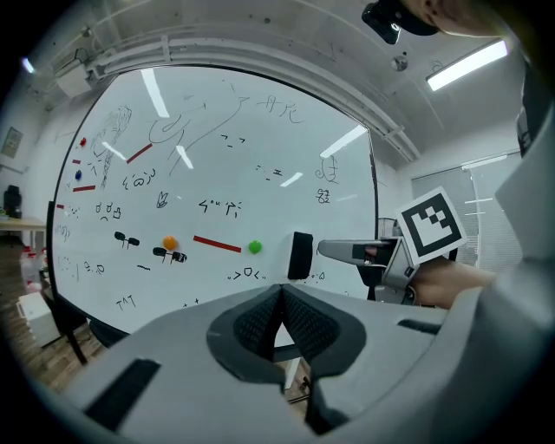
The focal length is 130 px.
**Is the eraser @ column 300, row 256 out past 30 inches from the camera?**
No.

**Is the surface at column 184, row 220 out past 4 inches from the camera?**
Yes.

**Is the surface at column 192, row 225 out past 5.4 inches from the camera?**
Yes.

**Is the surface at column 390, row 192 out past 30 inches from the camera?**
Yes.

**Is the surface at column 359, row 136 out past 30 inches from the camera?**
No.

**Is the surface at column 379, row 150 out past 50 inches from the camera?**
Yes.

